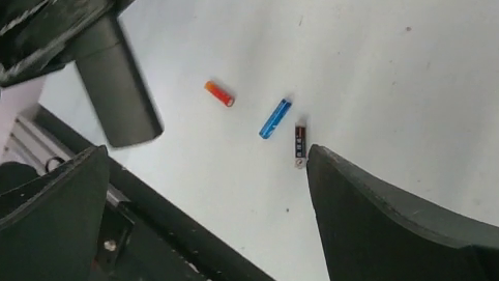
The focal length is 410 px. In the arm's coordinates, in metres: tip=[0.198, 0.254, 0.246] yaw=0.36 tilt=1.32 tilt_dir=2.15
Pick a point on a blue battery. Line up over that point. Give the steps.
Blue battery: at (285, 105)
Going straight down, the gripper lands at: (405, 205)
Gap right in the picture ≈ -0.090 m
Gap up in the picture ≈ 0.101 m
Picture right, in the arm's axes = (cos(yaw), sin(yaw)) = (cos(0.36), sin(0.36)) = (0.936, 0.352)
Picture up, in the arm's axes = (-sin(yaw), cos(yaw)) = (-0.352, 0.936)
Move = gap right × picture right + gap up × picture up = -0.090 × (0.936, 0.352) + 0.101 × (-0.352, 0.936) = (-0.120, 0.063) m
New position = tip + move = (0.198, 0.254) + (-0.120, 0.063) = (0.078, 0.317) m
Distance to move = √((-0.120)² + 0.063²) = 0.136 m
Already lined up (within 0.02 m)? 0.136 ≥ 0.02, so no
